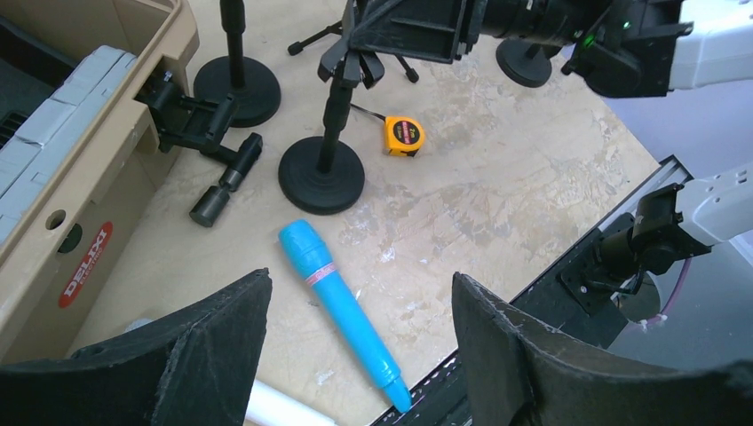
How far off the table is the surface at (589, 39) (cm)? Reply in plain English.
It's 26.3 cm up.
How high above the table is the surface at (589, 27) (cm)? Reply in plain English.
It's 26.5 cm up.
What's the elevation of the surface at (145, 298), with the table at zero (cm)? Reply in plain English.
Its height is 0.0 cm.
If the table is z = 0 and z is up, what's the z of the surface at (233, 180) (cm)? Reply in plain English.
Its height is 2.1 cm.
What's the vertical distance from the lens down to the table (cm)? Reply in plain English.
The camera is at 43.9 cm.
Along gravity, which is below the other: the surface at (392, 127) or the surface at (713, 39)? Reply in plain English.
It's the surface at (392, 127).
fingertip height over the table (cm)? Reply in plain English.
I'd estimate 29.7 cm.
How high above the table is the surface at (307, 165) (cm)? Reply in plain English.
Its height is 1.9 cm.
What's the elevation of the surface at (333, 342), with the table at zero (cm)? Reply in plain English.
It's 0.0 cm up.
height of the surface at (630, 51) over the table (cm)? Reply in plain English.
It's 27.6 cm up.
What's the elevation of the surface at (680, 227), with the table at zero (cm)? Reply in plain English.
It's 14.5 cm up.
